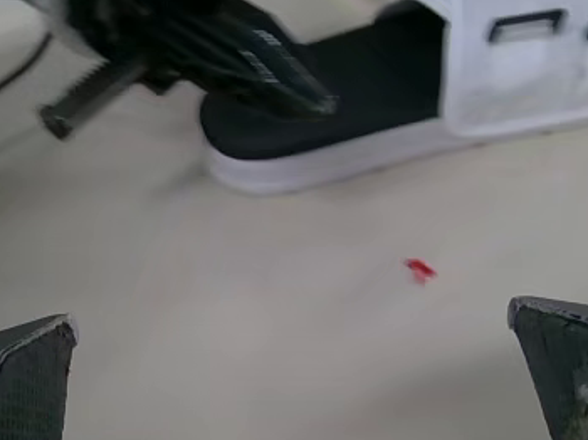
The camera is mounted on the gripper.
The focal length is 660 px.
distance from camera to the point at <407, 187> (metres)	0.31
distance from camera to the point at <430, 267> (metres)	0.28
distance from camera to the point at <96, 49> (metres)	0.25
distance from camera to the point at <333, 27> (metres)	0.41
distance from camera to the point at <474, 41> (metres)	0.31
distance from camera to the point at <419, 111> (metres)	0.32
